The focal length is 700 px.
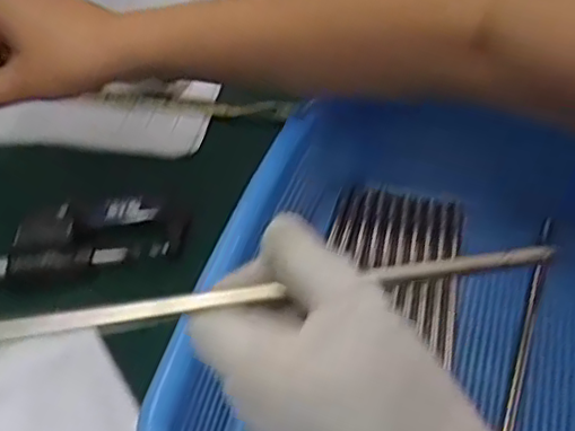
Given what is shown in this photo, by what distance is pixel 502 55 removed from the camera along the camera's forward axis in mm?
328

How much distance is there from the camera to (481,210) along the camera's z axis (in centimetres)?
44.4

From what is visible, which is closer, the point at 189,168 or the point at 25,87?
the point at 25,87

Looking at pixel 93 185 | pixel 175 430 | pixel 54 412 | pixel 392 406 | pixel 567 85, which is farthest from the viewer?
pixel 93 185

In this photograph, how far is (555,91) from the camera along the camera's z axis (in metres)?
0.317

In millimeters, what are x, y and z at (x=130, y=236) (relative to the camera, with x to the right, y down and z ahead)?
(-102, 14, 452)

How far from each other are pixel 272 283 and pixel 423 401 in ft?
0.238

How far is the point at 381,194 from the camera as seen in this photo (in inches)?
18.04

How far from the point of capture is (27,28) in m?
0.379

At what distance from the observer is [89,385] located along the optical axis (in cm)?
36.3

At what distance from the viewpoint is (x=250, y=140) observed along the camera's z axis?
1.706ft

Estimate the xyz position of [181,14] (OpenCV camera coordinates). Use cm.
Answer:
(-5.7, -10.8, 37.3)

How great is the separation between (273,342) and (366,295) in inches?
1.38

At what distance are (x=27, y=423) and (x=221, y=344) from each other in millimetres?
166

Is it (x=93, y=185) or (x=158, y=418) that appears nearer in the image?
(x=158, y=418)

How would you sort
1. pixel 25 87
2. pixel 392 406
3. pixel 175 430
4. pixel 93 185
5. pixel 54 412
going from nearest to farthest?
pixel 392 406 < pixel 175 430 < pixel 54 412 < pixel 25 87 < pixel 93 185

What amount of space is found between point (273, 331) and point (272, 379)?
0.018 m

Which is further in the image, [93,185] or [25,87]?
[93,185]

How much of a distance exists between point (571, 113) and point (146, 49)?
8.55 inches

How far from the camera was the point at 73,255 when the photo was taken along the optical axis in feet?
1.396

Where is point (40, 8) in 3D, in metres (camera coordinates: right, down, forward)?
(-0.135, -0.113, 0.378)

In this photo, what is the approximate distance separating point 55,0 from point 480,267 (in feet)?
0.876

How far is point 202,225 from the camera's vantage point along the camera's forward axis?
0.520 m
